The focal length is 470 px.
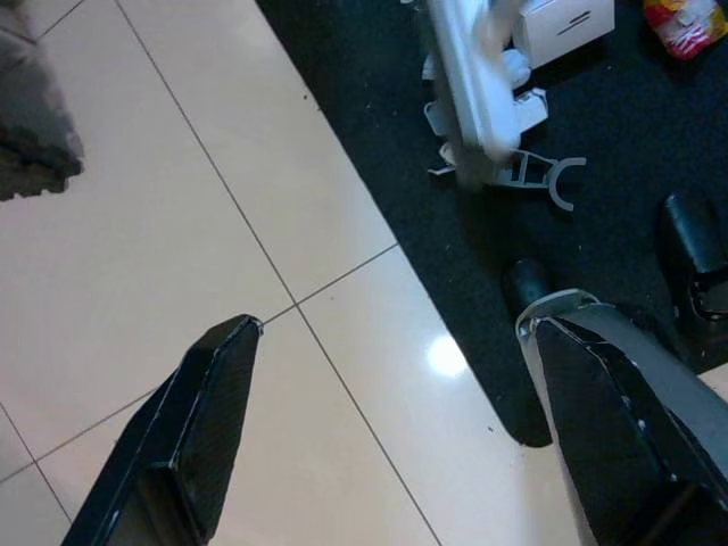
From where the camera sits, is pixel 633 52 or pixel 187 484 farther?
pixel 633 52

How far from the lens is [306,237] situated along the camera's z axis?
26.77 inches

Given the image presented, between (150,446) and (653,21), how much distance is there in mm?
678

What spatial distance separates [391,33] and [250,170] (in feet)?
0.905

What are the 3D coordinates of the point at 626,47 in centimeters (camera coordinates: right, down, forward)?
(32.2, -27.7, 57.3)

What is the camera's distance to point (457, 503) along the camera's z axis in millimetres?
683

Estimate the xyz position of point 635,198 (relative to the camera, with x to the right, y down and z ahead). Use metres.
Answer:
(0.346, -0.091, 0.595)

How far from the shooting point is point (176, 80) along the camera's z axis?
2.290 ft

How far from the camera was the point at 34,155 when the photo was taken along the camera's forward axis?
0.659 meters

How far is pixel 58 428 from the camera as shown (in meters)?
0.794

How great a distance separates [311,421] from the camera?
2.321ft

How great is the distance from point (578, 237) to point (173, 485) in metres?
0.631

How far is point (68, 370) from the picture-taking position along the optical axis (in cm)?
78.6

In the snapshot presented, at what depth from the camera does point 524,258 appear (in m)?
0.628

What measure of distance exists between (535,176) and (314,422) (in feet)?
1.568

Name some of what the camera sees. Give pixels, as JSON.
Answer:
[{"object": "cream tile floor", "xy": [172, 251]}]

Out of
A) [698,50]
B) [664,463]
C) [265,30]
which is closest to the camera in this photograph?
[664,463]
